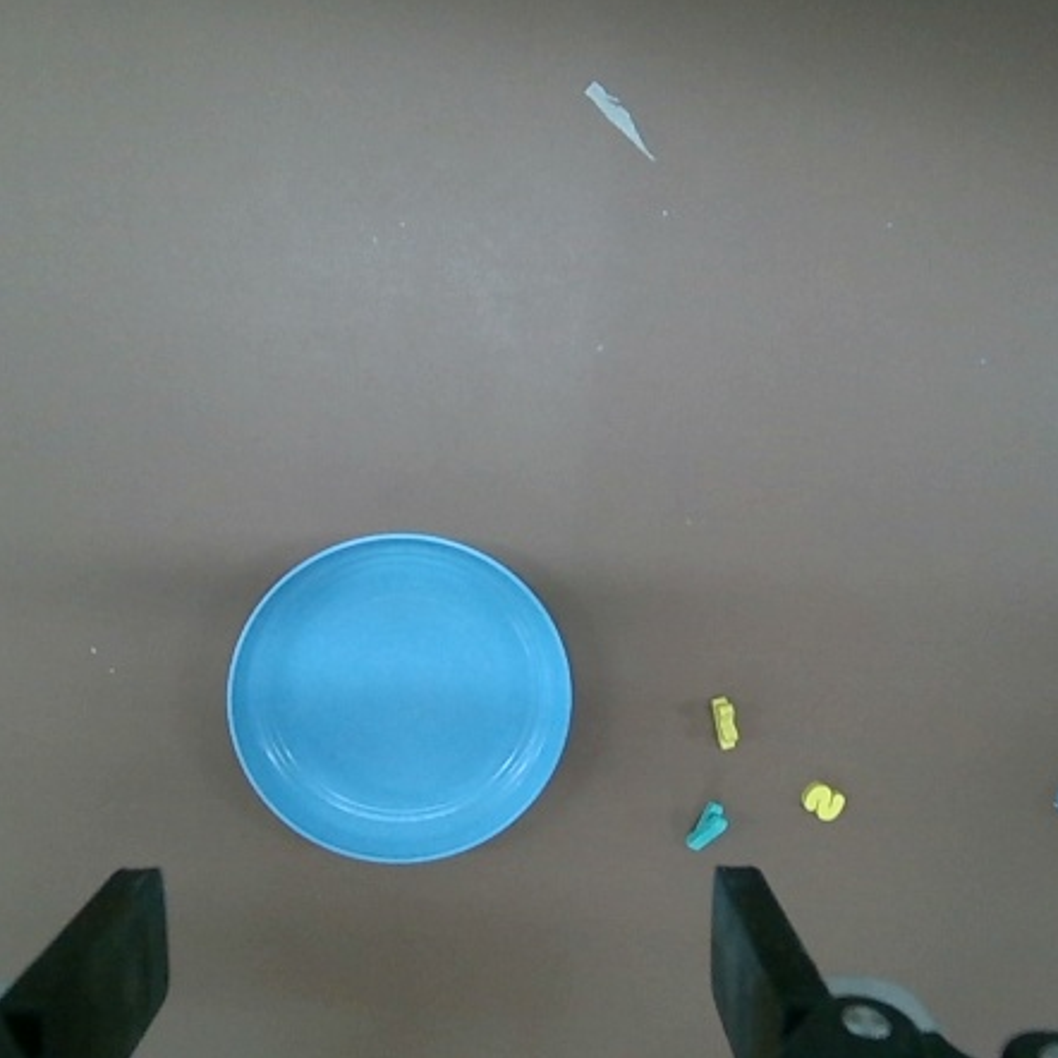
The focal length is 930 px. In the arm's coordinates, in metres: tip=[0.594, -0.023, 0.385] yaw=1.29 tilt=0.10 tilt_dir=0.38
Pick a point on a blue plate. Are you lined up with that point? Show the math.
Blue plate: at (398, 697)
Where the gripper would land: (441, 538)
Gap right in the picture ≈ -0.029 m
Gap up in the picture ≈ -0.100 m
Picture right, in the arm's axes = (cos(yaw), sin(yaw)) = (cos(1.29), sin(1.29)) = (0.277, 0.961)
Picture up, in the arm's axes = (-sin(yaw), cos(yaw)) = (-0.961, 0.277)
Move = gap right * picture right + gap up * picture up = -0.029 * (0.277, 0.961) + (-0.100) * (-0.961, 0.277) = (0.088, -0.056) m
Target = tip + move = (0.594, -0.023) + (0.088, -0.056) = (0.682, -0.079) m
Length of the move = sqrt(0.088^2 + (-0.056)^2) = 0.104 m
Lined up (within 0.02 m)? 0.104 >= 0.02, so no
